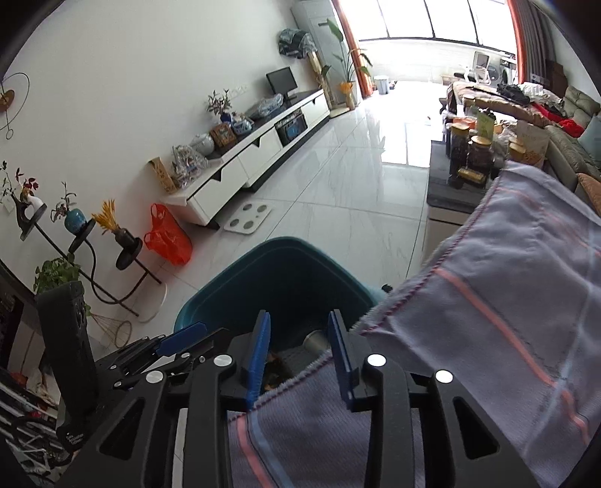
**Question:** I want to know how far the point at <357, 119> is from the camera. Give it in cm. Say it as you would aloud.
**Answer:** Two hundred twenty-one centimetres

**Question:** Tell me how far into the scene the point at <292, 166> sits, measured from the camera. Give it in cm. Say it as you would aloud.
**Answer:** One hundred eighty-three centimetres

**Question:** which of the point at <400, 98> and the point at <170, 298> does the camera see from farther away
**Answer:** The point at <400, 98>

